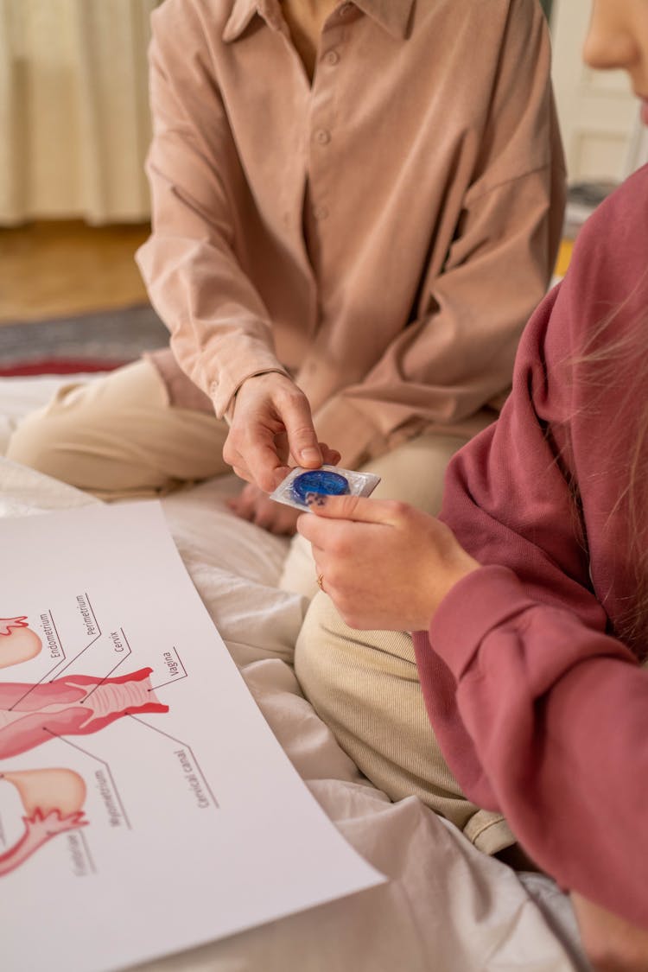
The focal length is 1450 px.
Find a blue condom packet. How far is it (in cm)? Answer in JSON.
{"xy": [322, 485], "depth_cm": 92.5}
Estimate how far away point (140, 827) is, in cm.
79.1
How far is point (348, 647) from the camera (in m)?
0.943
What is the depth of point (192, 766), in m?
0.831
